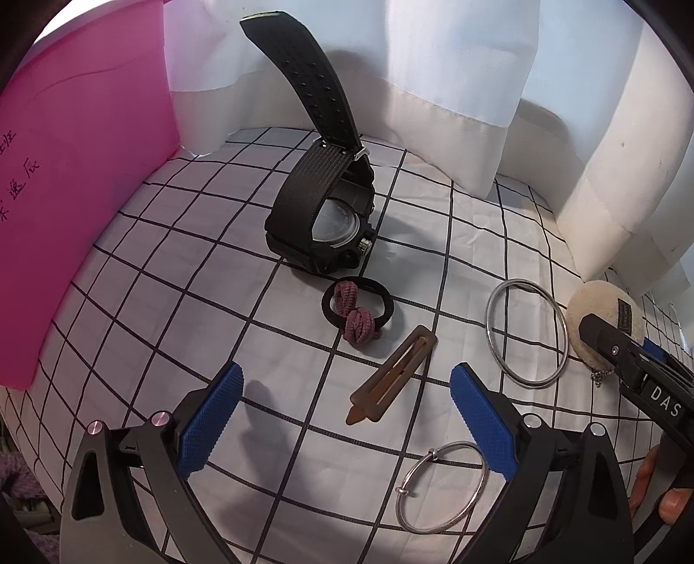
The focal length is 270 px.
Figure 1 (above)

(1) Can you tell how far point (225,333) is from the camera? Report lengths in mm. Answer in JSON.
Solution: {"value_mm": 127}
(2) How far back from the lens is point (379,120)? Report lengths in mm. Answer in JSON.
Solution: {"value_mm": 211}
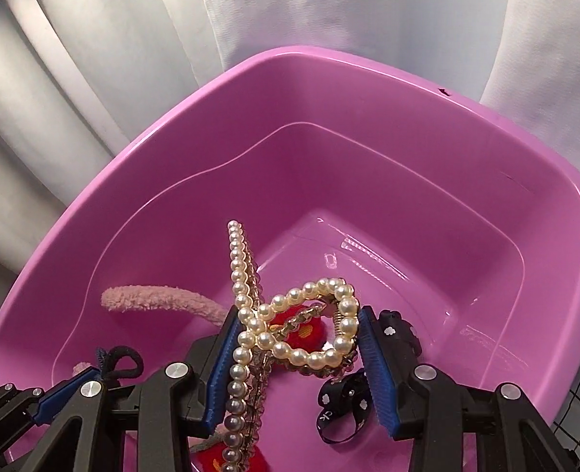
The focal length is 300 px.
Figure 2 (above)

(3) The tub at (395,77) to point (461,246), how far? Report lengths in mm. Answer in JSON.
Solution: {"value_mm": 127}
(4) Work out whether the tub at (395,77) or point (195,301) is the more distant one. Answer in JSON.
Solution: {"value": "point (195,301)"}
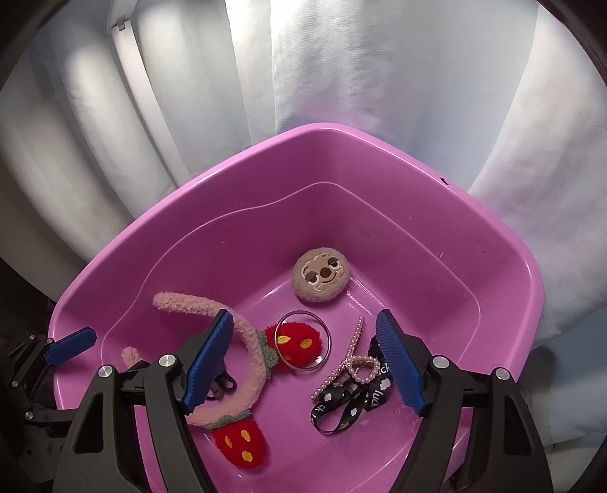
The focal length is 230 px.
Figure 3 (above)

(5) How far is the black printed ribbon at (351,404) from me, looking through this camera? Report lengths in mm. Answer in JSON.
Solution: {"value_mm": 219}
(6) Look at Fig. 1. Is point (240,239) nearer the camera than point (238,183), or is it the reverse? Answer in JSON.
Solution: {"value": "point (240,239)"}
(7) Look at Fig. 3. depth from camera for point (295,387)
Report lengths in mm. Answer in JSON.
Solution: {"value_mm": 243}
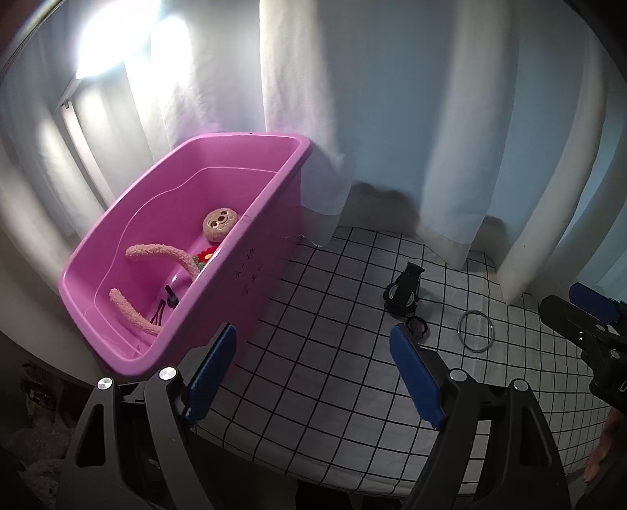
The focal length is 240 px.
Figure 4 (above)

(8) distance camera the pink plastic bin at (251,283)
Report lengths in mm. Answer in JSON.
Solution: {"value_mm": 269}
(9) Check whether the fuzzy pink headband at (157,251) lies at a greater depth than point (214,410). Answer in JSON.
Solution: {"value": true}
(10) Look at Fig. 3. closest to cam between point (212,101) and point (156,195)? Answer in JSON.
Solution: {"value": "point (212,101)"}
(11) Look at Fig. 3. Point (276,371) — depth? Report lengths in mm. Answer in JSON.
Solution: {"value_mm": 255}
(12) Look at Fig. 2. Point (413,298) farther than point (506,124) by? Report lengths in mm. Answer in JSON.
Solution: {"value_mm": 146}
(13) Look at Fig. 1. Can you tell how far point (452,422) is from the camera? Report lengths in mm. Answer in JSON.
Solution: {"value_mm": 112}
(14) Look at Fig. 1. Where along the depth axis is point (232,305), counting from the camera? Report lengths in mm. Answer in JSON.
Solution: {"value_mm": 135}
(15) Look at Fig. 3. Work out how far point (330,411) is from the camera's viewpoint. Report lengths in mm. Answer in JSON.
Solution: {"value_mm": 210}
